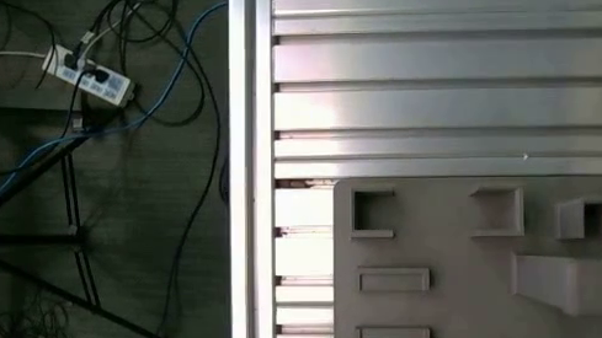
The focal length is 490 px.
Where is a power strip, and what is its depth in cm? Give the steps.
Location: (116, 90)
Edges: (47, 56), (130, 96)
Span in pixels = sqrt((130 - 47)**2 + (96 - 56)**2) = 92 px
Actual span ~ 24.5 cm
Depth = focal length * actual span / span in pixels = 490 * 24.5 / 92 = 130.5 cm
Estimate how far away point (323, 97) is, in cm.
40.2
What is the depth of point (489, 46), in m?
0.396
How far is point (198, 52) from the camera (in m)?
1.269
